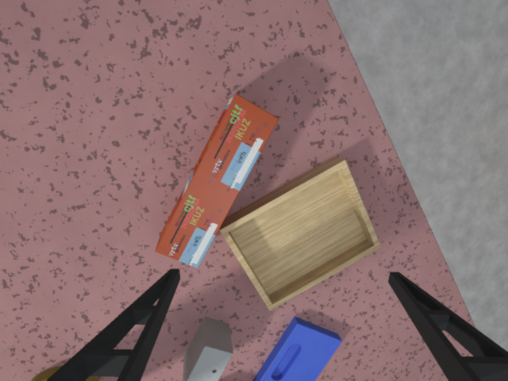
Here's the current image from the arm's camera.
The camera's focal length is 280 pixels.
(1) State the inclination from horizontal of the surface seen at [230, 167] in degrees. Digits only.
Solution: 0
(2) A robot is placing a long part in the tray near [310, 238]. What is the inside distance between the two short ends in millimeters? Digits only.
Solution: 148
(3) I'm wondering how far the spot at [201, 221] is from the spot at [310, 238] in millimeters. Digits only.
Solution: 150
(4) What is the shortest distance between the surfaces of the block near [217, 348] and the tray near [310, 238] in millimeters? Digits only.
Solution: 59
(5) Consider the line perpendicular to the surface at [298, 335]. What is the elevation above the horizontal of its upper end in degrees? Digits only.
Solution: 90
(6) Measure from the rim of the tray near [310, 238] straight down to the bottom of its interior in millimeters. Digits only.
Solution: 20
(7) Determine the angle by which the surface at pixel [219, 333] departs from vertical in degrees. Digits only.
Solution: 0
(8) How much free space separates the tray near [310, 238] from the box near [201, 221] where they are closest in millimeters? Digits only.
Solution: 6
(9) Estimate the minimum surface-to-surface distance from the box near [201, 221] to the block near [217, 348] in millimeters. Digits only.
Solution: 99
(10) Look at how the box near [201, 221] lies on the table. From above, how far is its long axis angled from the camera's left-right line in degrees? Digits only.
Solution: 61
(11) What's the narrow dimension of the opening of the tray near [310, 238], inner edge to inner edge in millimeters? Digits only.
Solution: 114
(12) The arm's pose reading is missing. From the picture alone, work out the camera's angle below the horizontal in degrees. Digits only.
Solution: 72
